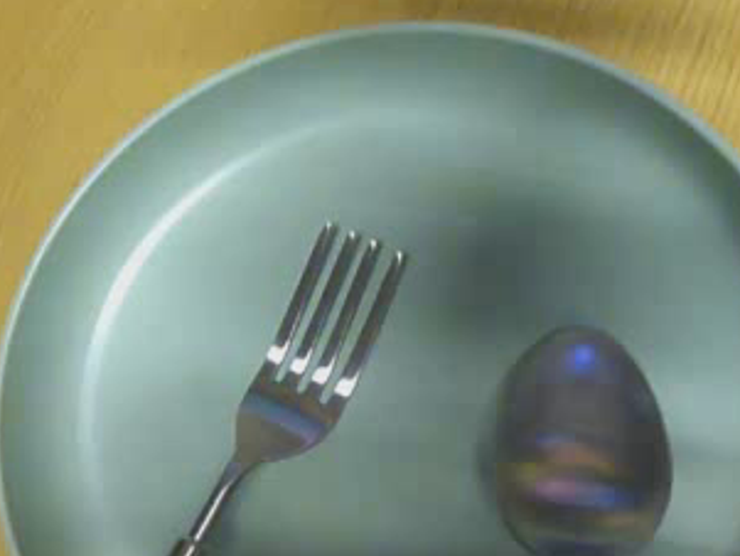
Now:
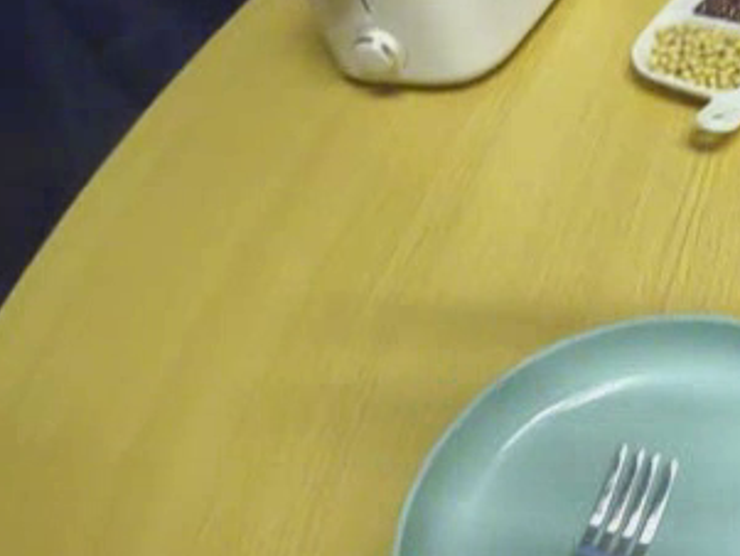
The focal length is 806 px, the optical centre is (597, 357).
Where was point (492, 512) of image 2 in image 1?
[144, 311]
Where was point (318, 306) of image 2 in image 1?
[6, 40]
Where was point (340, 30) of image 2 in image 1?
out of view
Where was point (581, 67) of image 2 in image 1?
out of view
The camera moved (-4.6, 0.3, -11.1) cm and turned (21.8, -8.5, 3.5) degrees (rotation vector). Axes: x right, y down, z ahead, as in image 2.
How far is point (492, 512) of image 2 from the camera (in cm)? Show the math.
Match in image 1: (144, 311)
Lens distortion: too large to triangulate
Depth ≈ 29.8 cm
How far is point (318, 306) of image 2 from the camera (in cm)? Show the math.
Match in image 1: (6, 40)
Lens distortion: too large to triangulate
Depth ≈ 39.1 cm
